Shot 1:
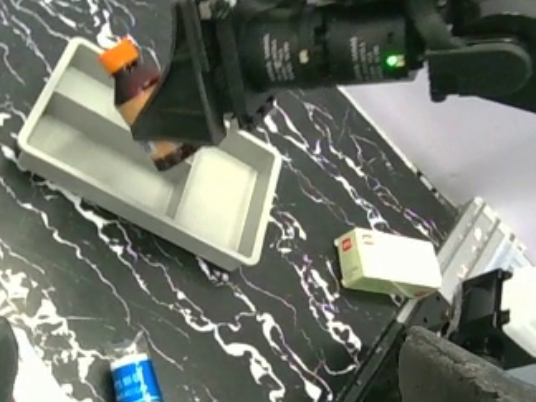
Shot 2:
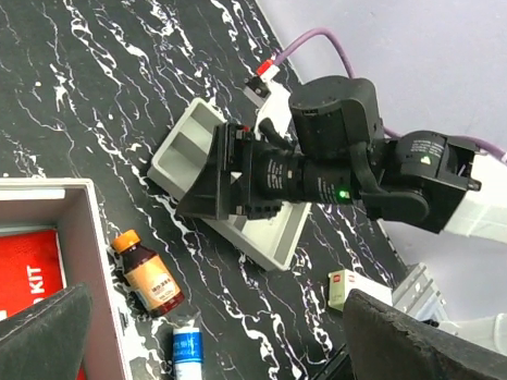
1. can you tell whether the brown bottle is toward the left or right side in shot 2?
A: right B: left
B
